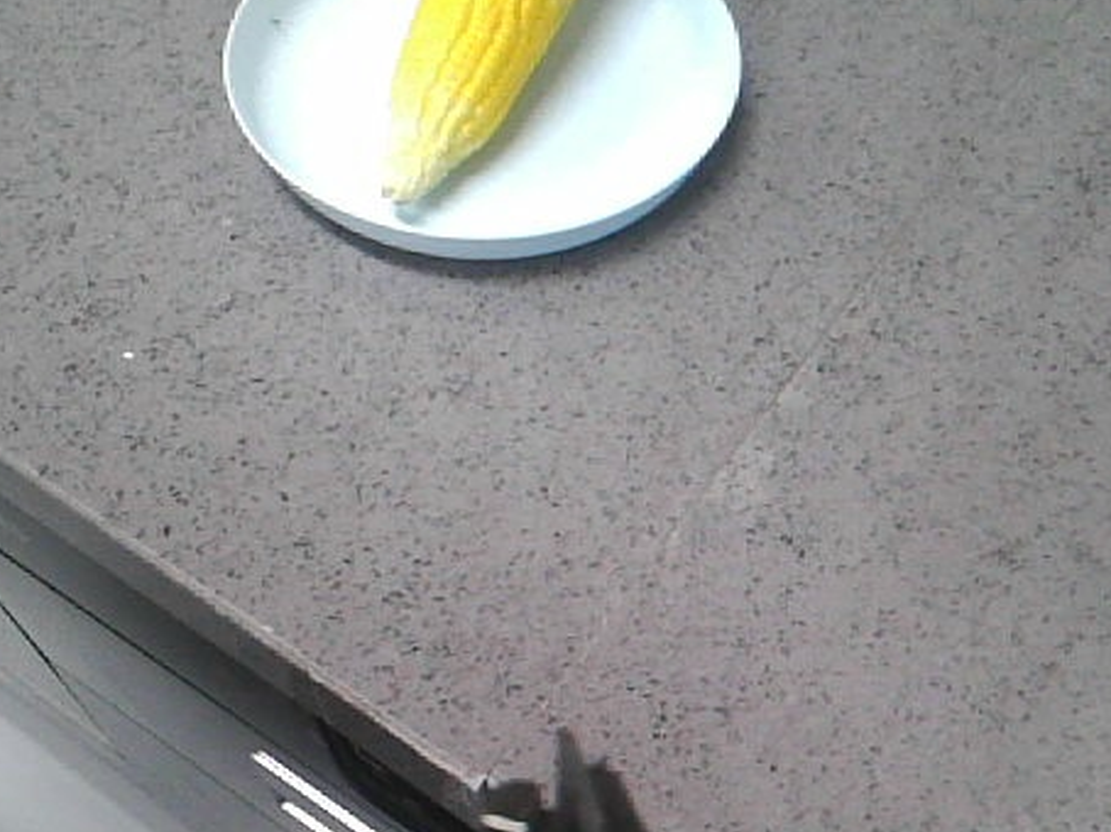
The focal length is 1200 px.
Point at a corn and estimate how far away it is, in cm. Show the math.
Location: (480, 35)
Edge pixels: (405, 43), (513, 105)
Apparent size = sqrt((513 - 405)**2 + (105 - 43)**2) = 125 px
True size ~ 4.1 cm
Depth = focal length * true size / apparent size = 1200 * 4.1 / 125 = 39.4 cm
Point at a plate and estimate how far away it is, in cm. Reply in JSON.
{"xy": [632, 91], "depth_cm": 44.9}
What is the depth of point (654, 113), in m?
0.44
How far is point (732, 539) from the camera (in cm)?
35.7
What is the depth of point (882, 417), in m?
0.38
